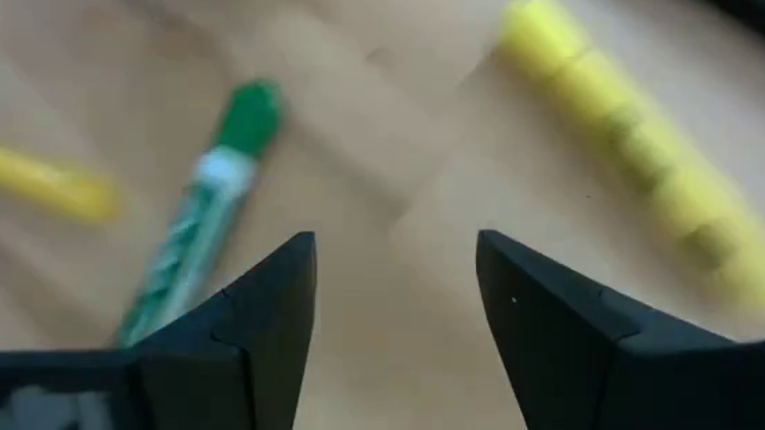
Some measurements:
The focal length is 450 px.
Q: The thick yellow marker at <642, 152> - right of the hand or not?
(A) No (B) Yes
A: (B) Yes
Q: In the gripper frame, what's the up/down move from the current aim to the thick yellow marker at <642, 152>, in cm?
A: 1.4cm up
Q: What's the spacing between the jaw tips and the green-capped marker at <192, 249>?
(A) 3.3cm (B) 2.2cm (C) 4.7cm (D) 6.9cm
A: (D) 6.9cm
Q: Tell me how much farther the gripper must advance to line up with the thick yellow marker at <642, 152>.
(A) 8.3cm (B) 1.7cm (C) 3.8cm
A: (C) 3.8cm
